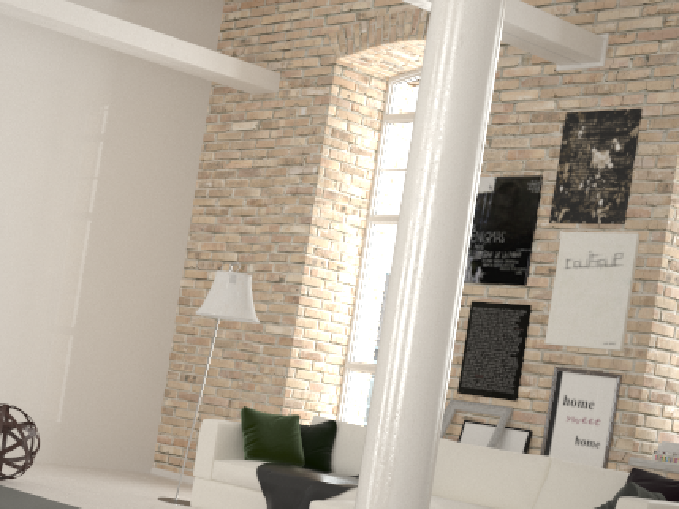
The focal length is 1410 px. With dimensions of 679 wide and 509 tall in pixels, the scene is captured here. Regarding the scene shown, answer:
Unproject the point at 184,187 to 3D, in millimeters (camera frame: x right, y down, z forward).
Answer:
(-1413, -619, 12939)

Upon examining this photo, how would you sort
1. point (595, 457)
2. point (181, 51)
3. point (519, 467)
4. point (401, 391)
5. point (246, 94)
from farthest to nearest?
1. point (246, 94)
2. point (181, 51)
3. point (595, 457)
4. point (519, 467)
5. point (401, 391)

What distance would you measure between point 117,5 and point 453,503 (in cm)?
611

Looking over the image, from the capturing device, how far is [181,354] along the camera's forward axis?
12772 millimetres

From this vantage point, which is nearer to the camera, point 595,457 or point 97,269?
point 595,457

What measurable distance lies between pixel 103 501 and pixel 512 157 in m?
3.87

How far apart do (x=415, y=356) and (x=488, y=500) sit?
4045 millimetres

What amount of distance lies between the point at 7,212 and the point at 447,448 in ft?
15.0

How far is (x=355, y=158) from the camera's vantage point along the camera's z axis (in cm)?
1229

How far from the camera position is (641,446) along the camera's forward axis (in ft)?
31.6

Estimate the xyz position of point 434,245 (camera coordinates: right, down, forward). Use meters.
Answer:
(0.30, -0.02, 4.71)

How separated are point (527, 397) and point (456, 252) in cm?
560

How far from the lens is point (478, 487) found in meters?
8.58

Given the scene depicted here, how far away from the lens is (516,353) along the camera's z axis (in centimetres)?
1027

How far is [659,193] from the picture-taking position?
978cm

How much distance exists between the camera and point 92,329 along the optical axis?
12.2m

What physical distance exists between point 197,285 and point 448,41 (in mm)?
8213

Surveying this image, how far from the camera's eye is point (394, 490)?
182 inches

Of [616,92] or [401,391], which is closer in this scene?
[401,391]

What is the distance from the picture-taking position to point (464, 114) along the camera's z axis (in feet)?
15.6

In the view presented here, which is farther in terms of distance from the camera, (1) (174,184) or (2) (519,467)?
(1) (174,184)

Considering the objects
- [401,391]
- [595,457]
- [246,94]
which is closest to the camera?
[401,391]

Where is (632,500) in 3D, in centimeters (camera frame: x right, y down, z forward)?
(139, 119, 708)
